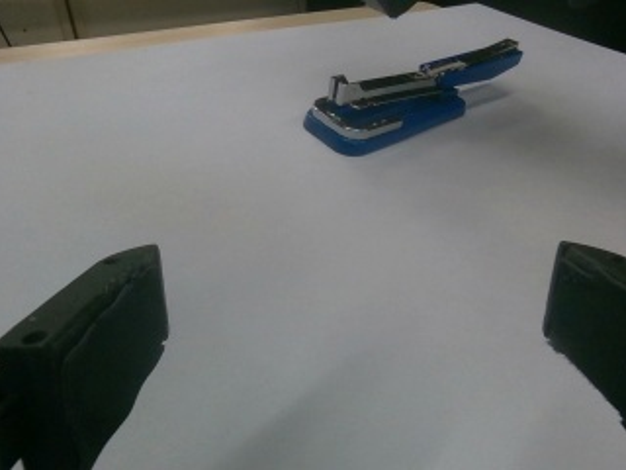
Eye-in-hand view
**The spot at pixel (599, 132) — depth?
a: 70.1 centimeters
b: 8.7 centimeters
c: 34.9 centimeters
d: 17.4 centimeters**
c: 34.9 centimeters

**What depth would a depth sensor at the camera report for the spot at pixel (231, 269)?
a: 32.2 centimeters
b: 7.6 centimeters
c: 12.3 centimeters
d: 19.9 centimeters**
d: 19.9 centimeters

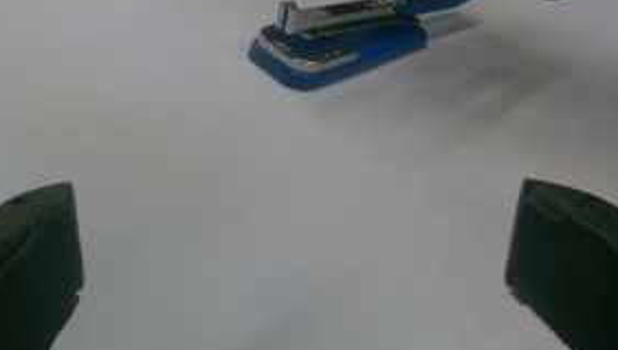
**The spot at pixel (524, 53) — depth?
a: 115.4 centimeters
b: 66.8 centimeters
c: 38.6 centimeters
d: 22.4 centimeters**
c: 38.6 centimeters

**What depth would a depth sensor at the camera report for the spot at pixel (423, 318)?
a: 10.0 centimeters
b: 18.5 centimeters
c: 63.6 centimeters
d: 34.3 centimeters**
b: 18.5 centimeters

